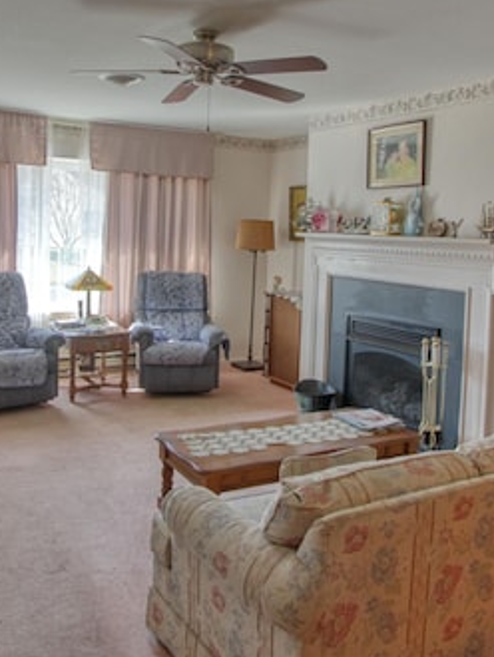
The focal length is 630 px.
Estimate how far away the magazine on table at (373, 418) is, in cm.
331.8
